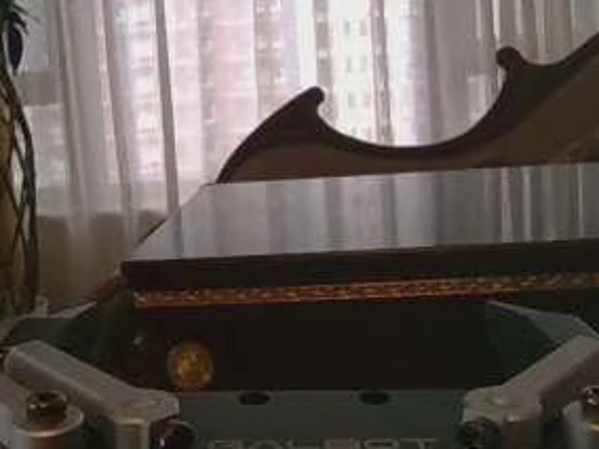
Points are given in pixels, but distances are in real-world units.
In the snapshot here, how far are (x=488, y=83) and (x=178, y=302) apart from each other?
2.368 meters

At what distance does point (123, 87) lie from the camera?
2932 mm

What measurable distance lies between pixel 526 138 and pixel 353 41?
0.822 m

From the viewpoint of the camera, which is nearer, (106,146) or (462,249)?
(462,249)

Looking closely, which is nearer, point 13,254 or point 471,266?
point 471,266

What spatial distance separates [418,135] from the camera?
9.671 ft

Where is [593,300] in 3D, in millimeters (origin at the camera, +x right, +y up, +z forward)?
(238, -60, 700)

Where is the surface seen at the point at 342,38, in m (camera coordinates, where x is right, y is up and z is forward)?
(0.151, 0.657, 2.893)

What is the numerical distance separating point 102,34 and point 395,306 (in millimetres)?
2462

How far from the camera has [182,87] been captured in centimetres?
292.9

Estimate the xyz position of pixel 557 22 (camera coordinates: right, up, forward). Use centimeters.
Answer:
(90.1, 70.9, 288.8)

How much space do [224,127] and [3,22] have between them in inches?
36.99

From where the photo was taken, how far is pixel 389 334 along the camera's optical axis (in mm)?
712

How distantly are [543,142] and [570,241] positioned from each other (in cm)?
169.3

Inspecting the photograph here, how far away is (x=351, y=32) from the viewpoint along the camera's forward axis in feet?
9.478

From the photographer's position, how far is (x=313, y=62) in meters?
2.909

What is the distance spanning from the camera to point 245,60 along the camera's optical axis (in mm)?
2909

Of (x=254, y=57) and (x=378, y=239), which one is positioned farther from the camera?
(x=254, y=57)

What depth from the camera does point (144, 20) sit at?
2884 mm

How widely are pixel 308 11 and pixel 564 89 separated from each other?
0.966m

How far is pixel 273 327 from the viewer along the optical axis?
27.79 inches
